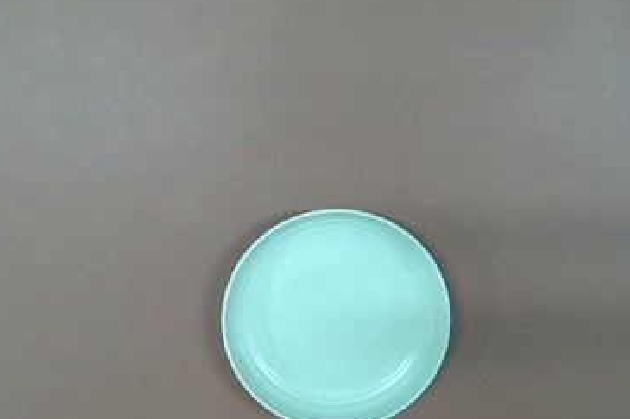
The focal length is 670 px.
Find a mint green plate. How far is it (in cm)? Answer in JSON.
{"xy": [337, 300], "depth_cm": 60.3}
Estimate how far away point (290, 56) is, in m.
0.574
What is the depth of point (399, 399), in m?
0.601
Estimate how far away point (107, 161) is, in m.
0.586
